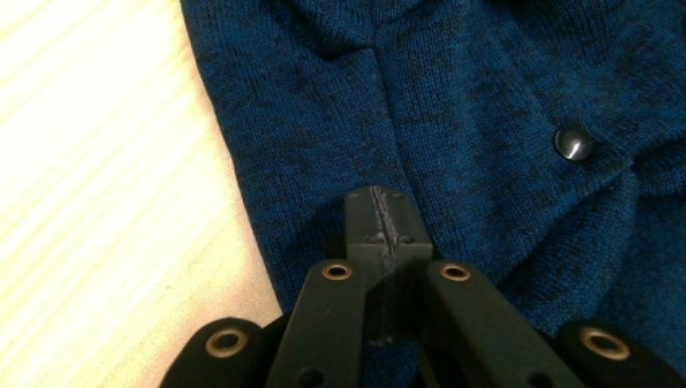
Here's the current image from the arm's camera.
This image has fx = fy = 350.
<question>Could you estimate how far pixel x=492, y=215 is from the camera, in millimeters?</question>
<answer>That's 121 millimeters.</answer>
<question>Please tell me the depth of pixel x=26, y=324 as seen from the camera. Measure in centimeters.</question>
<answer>Close to 10.1 centimeters.</answer>
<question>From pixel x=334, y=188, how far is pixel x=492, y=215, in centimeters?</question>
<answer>6.0 centimeters or so.</answer>
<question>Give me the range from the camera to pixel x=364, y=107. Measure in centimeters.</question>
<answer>Around 11.1 centimeters.</answer>
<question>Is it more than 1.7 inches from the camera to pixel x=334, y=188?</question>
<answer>Yes.</answer>
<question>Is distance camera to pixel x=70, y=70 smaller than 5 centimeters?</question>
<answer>No.</answer>
